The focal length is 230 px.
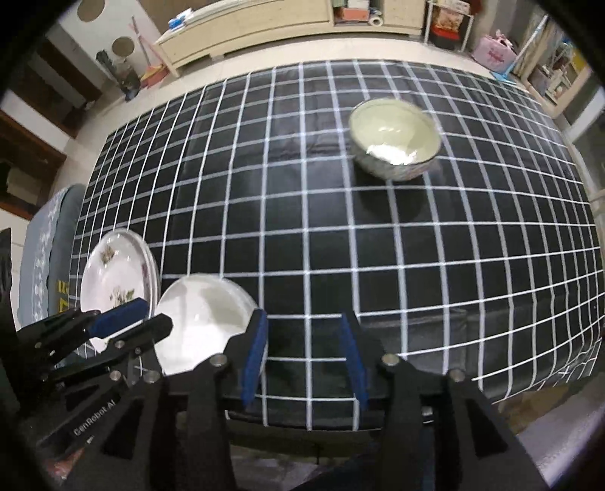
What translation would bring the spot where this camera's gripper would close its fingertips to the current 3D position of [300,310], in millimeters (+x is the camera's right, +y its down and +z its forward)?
(-4, 22, 116)

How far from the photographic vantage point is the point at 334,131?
287mm

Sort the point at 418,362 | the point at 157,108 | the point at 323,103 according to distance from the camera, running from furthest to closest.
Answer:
the point at 157,108 > the point at 323,103 > the point at 418,362

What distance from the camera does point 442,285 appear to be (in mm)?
224

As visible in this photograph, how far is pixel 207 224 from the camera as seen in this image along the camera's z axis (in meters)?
0.287

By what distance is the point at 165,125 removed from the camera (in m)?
0.359

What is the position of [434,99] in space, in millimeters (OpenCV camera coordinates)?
(222, -266, 276)

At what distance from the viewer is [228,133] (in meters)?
0.318

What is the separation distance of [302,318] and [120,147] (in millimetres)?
572

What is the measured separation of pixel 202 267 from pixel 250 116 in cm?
24.9

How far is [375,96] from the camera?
0.957ft

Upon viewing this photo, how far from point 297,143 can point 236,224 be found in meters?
0.139

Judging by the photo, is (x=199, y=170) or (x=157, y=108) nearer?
(x=199, y=170)

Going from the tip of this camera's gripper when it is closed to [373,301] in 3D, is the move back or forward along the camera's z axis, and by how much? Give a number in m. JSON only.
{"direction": "forward", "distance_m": 0.105}

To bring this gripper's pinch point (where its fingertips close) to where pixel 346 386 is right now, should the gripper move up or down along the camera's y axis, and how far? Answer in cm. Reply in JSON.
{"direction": "down", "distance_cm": 10.5}

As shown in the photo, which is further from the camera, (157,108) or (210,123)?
(157,108)

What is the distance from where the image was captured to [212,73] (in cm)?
103.4

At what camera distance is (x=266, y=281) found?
258 millimetres

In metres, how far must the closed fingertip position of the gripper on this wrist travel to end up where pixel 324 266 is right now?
0.127

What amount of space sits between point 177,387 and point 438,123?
1.337 ft

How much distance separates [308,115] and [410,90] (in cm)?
18.7

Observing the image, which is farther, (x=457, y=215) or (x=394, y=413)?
(x=457, y=215)

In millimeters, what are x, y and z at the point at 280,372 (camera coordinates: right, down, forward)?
(-26, 130, 233)

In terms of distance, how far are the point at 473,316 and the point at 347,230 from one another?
0.186 m

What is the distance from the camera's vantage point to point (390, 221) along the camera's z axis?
0.249 meters

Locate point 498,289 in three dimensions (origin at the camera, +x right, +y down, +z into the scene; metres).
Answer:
(0.243, 0.041, 0.208)

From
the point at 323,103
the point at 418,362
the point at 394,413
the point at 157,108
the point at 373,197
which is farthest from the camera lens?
the point at 157,108
